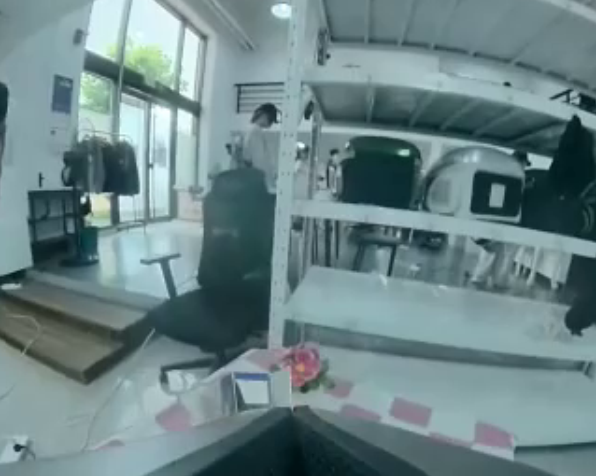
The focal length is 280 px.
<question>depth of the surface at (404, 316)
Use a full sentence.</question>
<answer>Looking through the camera, the surface at (404, 316) is about 1.00 metres away.</answer>
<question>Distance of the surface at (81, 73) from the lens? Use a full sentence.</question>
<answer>The range from the camera to the surface at (81, 73) is 2.76 metres.</answer>
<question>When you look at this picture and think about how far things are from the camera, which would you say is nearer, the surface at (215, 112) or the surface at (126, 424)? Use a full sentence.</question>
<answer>Of the two, the surface at (215, 112) and the surface at (126, 424), the one nearest the camera is the surface at (126, 424).</answer>
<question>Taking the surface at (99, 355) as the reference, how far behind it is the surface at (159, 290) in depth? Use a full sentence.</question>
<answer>Subtracting the depth of the surface at (99, 355) from that of the surface at (159, 290) gives 0.58 metres.</answer>
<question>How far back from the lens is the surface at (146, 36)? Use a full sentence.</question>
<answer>The depth of the surface at (146, 36) is 3.87 metres.</answer>
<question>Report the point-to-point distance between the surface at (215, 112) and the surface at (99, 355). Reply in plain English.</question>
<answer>Straight-line distance, the surface at (215, 112) to the surface at (99, 355): 5.38 metres.</answer>
